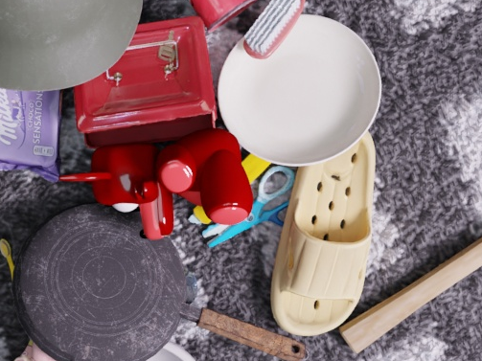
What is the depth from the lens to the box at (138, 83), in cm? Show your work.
Edge pixels: (73, 89), (214, 89)
True size across the line of sight ~ 16.1 cm
Size in pixels = 214 - 73 = 141 px
Focal length ~ 880 px
Distance from the camera = focal length * true size / size in pixels = 880 * 16.1 / 141 = 100.5 cm
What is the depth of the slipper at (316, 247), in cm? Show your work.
Edge pixels: (364, 135), (329, 331)
True size across the line of sight ~ 23.0 cm
Size in pixels = sqrt((364 - 329)**2 + (331 - 135)**2) = 199 px
Distance from the camera = focal length * true size / size in pixels = 880 * 23.0 / 199 = 101.7 cm
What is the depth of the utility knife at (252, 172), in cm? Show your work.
Edge pixels: (197, 222), (261, 158)
True size across the line of sight ~ 10.7 cm
Size in pixels = sqrt((261 - 197)**2 + (222 - 158)**2) = 91 px
Distance from the camera = focal length * true size / size in pixels = 880 * 10.7 / 91 = 103.5 cm
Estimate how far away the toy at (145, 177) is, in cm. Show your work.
Edge pixels: (60, 180), (240, 149)
True size across the line of sight ~ 20.1 cm
Size in pixels = sqrt((240 - 60)**2 + (180 - 149)**2) = 183 px
Distance from the camera = focal length * true size / size in pixels = 880 * 20.1 / 183 = 96.7 cm
